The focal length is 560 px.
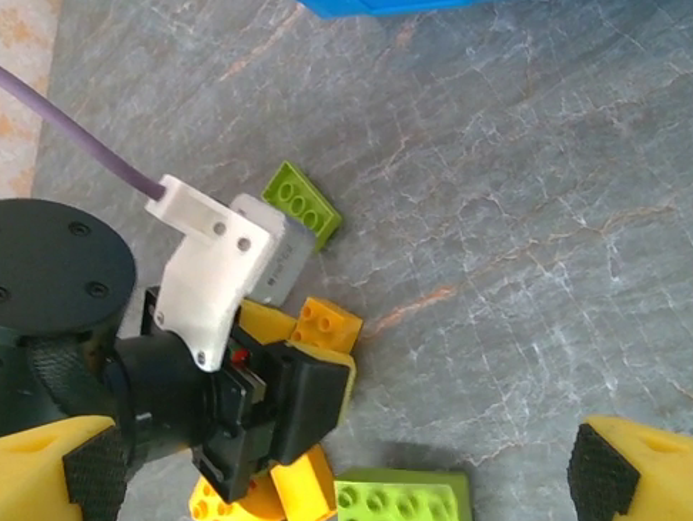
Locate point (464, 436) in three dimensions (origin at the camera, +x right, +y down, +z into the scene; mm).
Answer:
(59, 88, 284)

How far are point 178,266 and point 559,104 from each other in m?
0.204

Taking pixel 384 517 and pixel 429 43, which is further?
pixel 429 43

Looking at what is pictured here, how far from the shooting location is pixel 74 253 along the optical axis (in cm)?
17.2

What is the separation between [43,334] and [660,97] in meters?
0.263

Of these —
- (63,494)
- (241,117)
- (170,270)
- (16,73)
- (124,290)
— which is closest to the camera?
(63,494)

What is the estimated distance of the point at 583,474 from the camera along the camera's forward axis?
0.298 feet

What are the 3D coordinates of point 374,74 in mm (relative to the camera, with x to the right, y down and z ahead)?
(18, -121, 358)

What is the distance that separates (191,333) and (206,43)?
332 millimetres

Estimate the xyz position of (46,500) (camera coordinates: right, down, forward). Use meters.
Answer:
(-0.039, 0.031, 0.072)

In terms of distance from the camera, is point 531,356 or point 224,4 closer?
point 531,356

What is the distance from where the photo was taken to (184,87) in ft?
1.629

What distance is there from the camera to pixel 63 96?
2.182 feet

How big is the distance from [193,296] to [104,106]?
0.431 metres

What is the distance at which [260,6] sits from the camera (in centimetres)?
44.8

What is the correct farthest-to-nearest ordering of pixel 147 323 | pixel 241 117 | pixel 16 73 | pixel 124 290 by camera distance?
pixel 16 73
pixel 241 117
pixel 147 323
pixel 124 290

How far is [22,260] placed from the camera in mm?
160

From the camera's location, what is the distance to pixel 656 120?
0.249 meters

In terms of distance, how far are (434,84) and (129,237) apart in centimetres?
32.6

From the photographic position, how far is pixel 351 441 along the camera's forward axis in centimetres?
32.6

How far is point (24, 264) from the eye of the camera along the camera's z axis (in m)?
0.160

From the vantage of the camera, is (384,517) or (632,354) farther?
(384,517)

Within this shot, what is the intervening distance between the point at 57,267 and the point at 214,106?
0.327 meters
